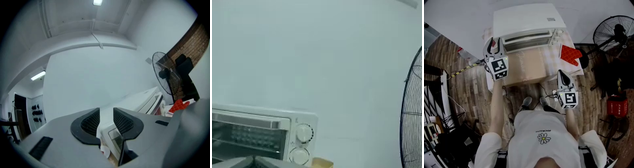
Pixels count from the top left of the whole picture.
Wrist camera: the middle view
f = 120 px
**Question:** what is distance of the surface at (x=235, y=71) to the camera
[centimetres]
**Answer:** 65.4 centimetres.

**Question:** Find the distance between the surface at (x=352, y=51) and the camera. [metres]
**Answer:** 0.869 metres.

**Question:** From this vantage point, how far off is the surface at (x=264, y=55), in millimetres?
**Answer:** 721 millimetres.

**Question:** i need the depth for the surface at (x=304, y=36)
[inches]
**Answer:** 31.9 inches.

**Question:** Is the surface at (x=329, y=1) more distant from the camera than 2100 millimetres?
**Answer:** No.

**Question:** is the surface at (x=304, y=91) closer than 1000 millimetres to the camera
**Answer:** Yes.

